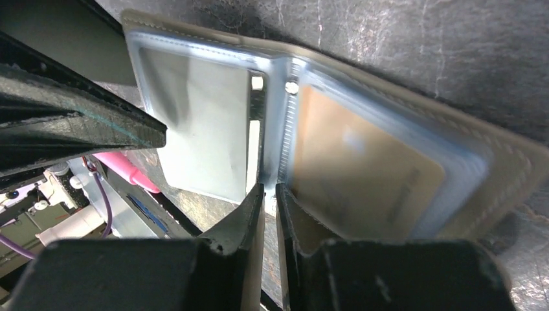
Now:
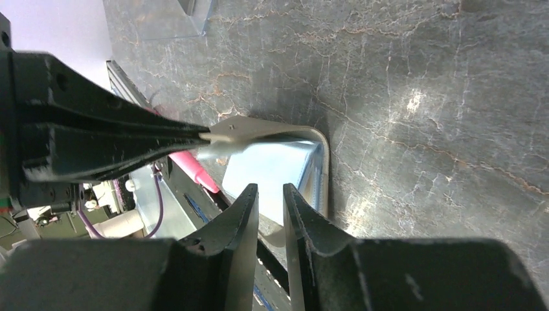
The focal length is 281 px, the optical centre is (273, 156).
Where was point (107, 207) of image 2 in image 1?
[63, 203]
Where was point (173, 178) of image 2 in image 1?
[112, 178]
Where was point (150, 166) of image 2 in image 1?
[85, 165]
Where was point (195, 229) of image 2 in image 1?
[149, 228]
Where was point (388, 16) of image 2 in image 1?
out of view
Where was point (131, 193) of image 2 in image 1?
[80, 190]
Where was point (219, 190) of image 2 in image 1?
[159, 191]
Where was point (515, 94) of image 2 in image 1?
[522, 80]
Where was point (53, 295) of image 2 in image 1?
on the gripper
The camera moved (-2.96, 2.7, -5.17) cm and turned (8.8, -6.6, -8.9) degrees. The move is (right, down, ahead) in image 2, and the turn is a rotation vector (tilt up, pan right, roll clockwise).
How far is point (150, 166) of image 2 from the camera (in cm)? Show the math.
Match in image 1: (85, 165)
Lens distortion: small
Corrected for the turn = (85, 165) rotated by (-8.8, 6.6, 8.9) degrees = (125, 181)
Parallax in x = 125 - 150 = -25 px
Pixels from centre = 125 - 273 = -148 px
Depth = (focal length * move right - pixels from centre * move ahead) / parallax = (281 * (-2.96) - (-148) * (-5.17)) / (-25) = (-831.76 - 765.16) / (-25) = -1596.92 / (-25) = 63.9 cm
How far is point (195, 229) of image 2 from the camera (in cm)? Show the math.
Match in image 1: (149, 228)
Lens distortion: small
Corrected for the turn = (149, 228) rotated by (-8.8, 6.6, 8.9) degrees = (168, 253)
Parallax in x = 168 - 195 = -27 px
Pixels from centre = 168 - 273 = -105 px
Depth = (focal length * move right - pixels from centre * move ahead) / parallax = (281 * (-2.96) - (-105) * (-5.17)) / (-27) = (-831.76 - 542.85) / (-27) = -1374.61 / (-27) = 50.9 cm
